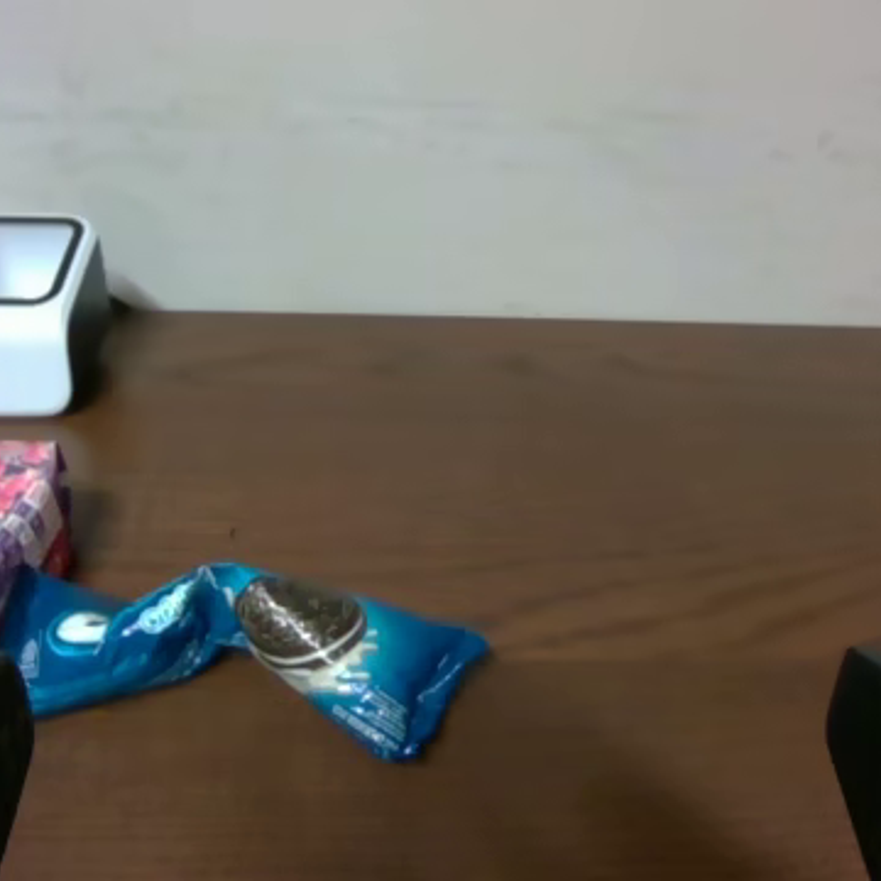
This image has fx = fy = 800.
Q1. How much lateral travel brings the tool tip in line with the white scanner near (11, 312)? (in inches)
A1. Left: 8.9 inches

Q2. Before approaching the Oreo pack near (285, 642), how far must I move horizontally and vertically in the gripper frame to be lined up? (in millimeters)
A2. Left: 47 millimeters, down: 106 millimeters

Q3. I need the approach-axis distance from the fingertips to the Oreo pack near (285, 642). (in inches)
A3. Around 5.8 inches

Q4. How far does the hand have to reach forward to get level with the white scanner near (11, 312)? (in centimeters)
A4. Around 35.1 centimeters

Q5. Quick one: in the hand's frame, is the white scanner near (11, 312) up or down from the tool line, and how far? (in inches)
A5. Down: 1.8 inches

